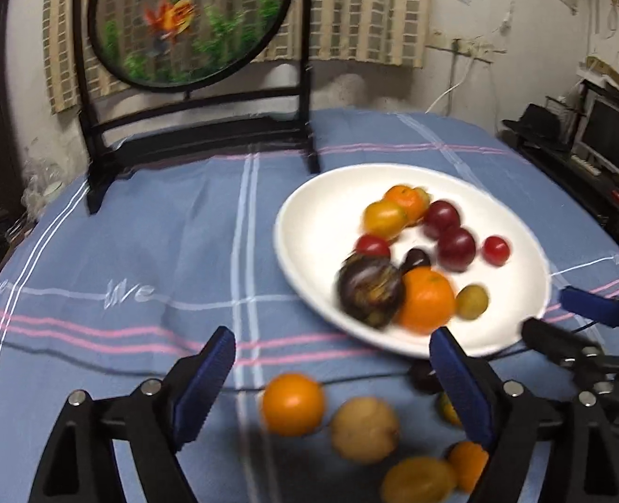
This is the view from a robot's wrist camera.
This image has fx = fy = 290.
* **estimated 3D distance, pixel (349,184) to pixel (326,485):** 28.2 centimeters.
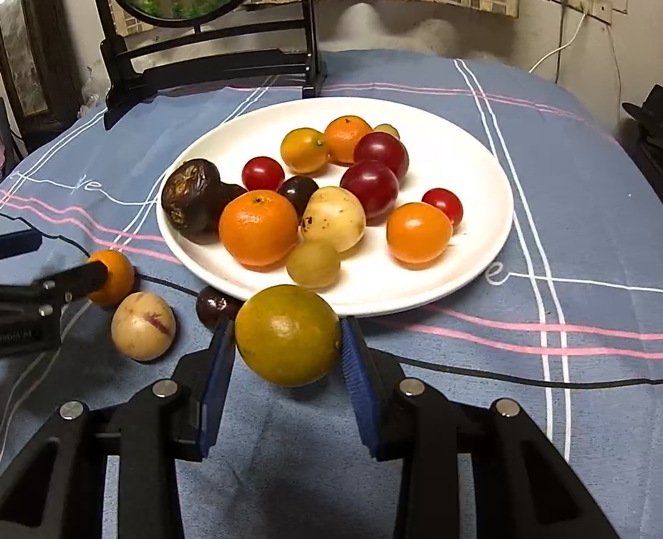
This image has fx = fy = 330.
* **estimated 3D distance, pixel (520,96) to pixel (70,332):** 54.8 centimeters.
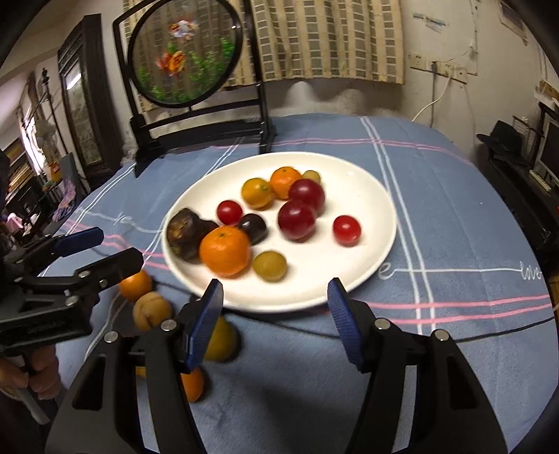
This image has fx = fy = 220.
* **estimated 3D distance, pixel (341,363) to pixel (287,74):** 104.3 centimeters.
